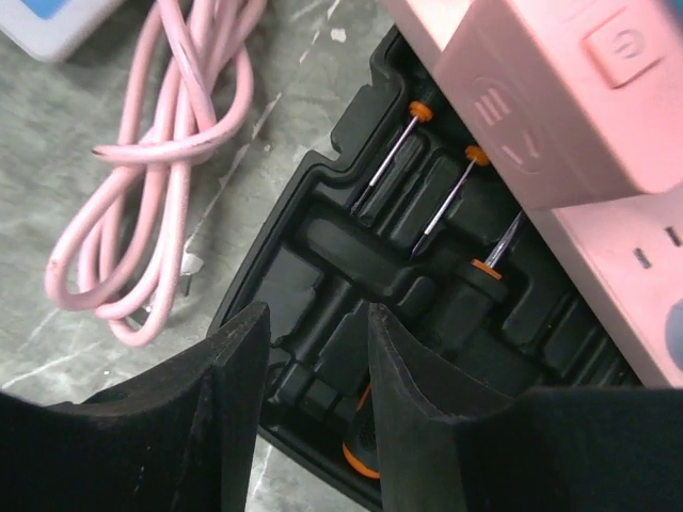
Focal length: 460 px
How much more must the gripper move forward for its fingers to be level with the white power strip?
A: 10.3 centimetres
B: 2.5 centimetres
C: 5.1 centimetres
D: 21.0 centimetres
A

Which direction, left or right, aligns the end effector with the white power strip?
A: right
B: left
B

